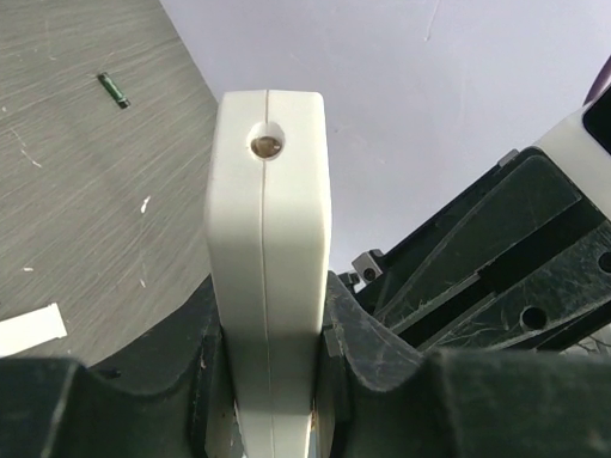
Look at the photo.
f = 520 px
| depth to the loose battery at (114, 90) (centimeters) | 54 |
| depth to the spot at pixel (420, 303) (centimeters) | 18 |
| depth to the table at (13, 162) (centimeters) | 40 |
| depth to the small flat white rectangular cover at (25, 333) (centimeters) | 36 |
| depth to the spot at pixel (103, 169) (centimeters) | 49 |
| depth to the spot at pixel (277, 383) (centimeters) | 12 |
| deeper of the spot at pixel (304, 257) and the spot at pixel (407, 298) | spot at pixel (407, 298) |
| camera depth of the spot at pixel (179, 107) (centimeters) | 66 |
